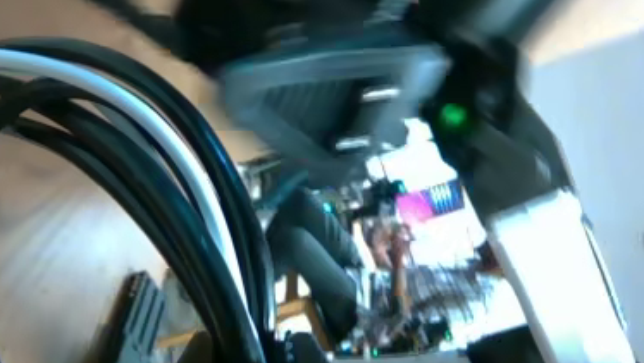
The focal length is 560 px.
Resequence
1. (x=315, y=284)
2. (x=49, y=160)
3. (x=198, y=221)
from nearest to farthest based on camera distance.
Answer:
(x=198, y=221) → (x=49, y=160) → (x=315, y=284)

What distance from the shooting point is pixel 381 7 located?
23.5 cm

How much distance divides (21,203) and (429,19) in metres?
0.432

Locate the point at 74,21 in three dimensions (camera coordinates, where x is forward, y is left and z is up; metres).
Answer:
(0.720, 0.335, 0.218)

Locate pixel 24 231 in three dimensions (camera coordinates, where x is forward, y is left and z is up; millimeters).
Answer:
(515, 288, -49)

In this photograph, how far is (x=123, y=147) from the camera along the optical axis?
84 millimetres

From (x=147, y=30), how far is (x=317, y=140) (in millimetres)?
109

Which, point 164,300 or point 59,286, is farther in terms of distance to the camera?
point 164,300

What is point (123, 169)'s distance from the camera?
0.273 feet

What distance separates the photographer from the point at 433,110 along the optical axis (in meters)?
0.316

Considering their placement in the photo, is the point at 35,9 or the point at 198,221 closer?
the point at 198,221

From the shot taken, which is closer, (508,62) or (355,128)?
(355,128)

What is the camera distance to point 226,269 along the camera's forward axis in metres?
0.084

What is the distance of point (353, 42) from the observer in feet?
0.625

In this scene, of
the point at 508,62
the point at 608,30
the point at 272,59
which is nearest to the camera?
the point at 272,59

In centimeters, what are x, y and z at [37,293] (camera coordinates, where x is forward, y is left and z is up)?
(50.9, 27.2, -10.7)

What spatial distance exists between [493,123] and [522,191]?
0.151 feet

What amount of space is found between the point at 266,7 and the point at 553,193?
191 millimetres

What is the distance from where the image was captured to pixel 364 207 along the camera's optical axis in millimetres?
2906

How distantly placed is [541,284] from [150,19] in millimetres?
273

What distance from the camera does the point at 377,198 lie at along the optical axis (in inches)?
116.27

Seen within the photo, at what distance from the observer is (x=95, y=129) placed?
8.5cm

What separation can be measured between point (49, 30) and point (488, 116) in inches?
22.33
